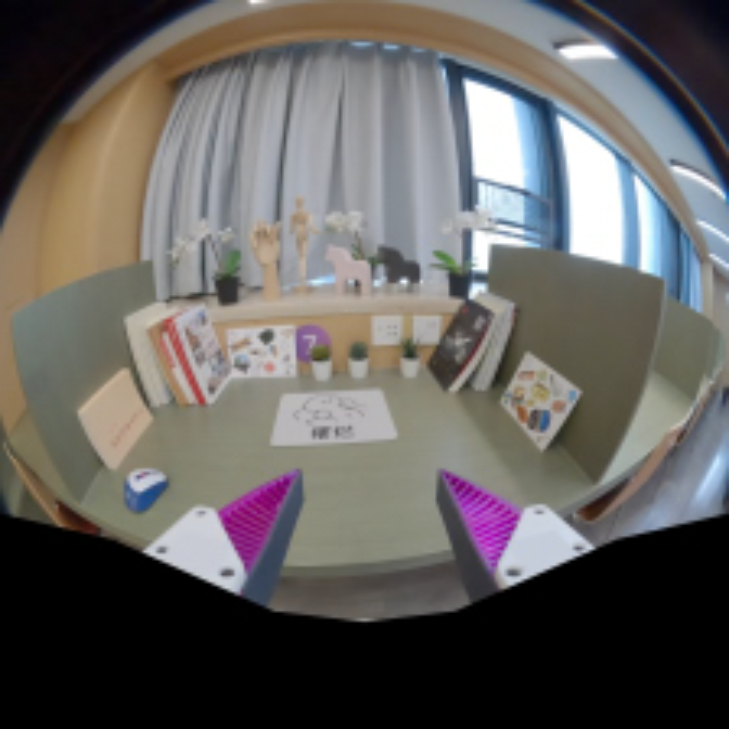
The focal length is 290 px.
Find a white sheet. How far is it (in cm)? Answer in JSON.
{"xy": [333, 418], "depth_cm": 62.8}
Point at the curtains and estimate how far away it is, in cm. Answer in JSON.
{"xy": [310, 148], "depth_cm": 89.2}
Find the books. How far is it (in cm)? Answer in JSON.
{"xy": [183, 349], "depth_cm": 58.8}
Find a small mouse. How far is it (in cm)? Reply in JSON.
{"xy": [148, 489], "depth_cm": 34.2}
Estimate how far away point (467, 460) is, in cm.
49.2
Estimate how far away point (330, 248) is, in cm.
81.3
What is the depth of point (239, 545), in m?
0.079
